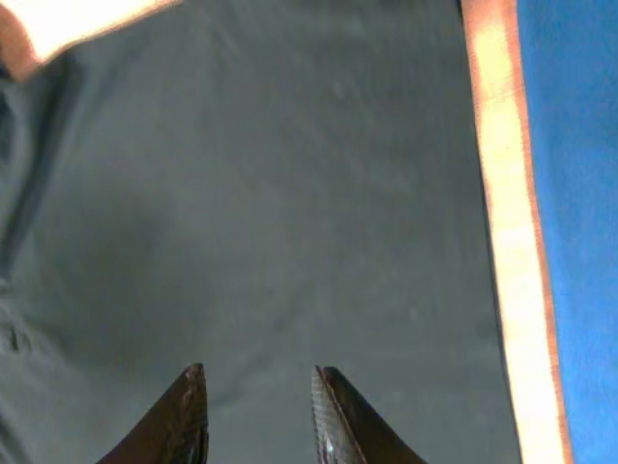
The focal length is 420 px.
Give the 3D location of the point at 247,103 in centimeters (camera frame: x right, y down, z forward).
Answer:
(-4.2, -8.8, 28.3)

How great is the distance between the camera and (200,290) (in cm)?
32.0

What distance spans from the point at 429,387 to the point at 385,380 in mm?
30

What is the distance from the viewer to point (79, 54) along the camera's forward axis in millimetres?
300

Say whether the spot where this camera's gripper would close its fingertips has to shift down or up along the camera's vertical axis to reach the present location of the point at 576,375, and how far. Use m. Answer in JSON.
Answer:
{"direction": "down", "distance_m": 0.055}

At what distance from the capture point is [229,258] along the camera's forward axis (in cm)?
31.0

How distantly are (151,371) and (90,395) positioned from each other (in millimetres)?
76

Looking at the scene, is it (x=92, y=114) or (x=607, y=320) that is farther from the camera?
(x=92, y=114)

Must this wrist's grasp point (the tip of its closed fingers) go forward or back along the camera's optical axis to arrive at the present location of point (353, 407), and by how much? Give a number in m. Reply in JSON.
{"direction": "back", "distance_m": 0.023}

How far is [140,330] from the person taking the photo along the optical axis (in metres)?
0.339

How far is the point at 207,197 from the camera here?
0.995 ft

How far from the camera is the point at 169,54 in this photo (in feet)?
0.940

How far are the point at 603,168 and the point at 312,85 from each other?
0.175 metres

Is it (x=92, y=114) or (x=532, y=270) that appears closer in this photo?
(x=532, y=270)

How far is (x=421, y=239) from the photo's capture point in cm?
28.0

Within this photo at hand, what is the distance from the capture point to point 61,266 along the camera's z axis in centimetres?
34.3

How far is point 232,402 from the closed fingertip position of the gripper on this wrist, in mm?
268

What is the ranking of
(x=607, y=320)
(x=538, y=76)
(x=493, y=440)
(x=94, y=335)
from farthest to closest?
1. (x=94, y=335)
2. (x=493, y=440)
3. (x=607, y=320)
4. (x=538, y=76)

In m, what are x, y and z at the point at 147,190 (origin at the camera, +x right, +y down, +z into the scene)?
(-0.125, -0.032, 0.312)

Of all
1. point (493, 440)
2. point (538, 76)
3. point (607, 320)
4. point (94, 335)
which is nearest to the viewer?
point (538, 76)

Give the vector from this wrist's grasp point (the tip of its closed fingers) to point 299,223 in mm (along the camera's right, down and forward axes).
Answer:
(2, -40, 199)

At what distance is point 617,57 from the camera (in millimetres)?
236

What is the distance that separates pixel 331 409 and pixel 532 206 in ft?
0.762

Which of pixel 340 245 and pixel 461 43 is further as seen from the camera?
pixel 340 245

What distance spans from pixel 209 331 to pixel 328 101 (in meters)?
0.195

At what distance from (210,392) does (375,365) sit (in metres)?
0.137

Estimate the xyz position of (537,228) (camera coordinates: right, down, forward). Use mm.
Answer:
(137, -2, 265)
